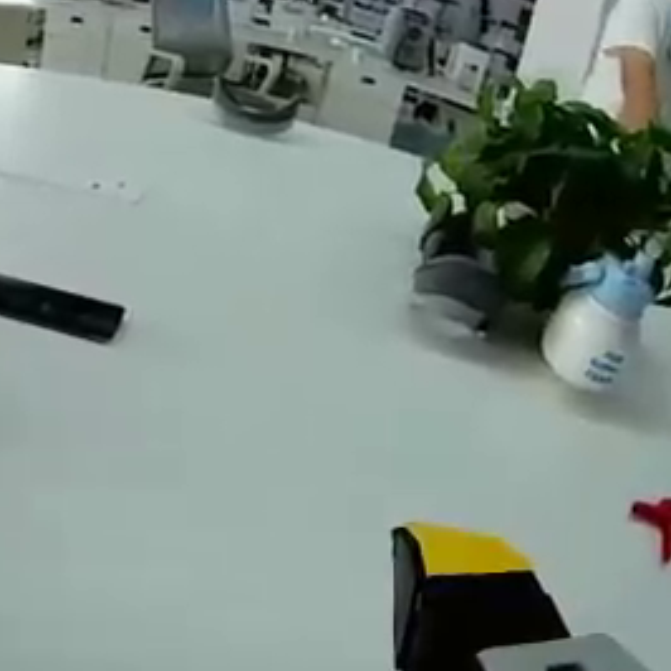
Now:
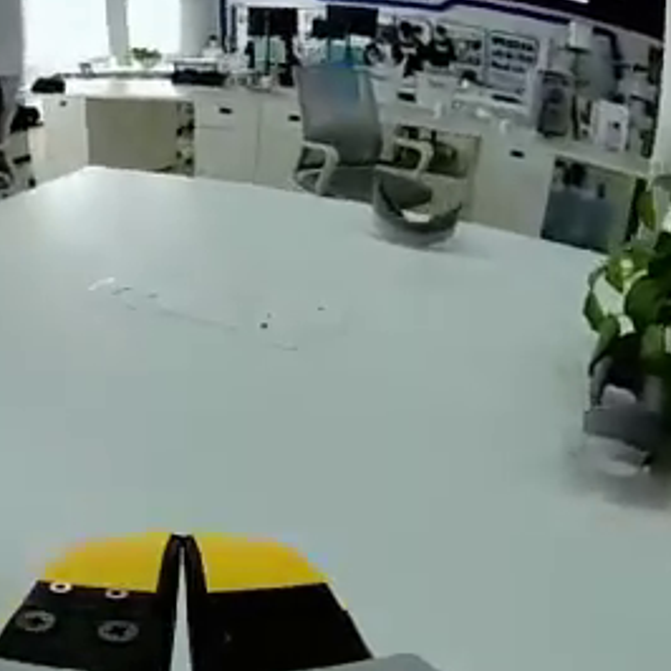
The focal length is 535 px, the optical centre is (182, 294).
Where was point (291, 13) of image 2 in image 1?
out of view
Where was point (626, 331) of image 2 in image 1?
[459, 209]
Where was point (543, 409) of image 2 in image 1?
[376, 275]
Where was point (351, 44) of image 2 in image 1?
out of view
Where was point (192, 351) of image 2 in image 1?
[28, 207]
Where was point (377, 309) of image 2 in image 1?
[211, 181]
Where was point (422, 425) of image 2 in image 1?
[254, 275]
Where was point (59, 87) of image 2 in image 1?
out of view
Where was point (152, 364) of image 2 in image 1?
out of view
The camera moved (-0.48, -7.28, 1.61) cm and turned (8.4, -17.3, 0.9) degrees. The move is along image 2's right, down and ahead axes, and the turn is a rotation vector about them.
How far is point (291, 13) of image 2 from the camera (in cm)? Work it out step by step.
Same point in image 1: out of view, so can't triangulate
Depth ≈ 410.9 cm
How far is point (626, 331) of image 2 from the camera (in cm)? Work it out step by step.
Same point in image 1: (459, 209)
Lens distortion: too large to triangulate
Depth ≈ 43.2 cm
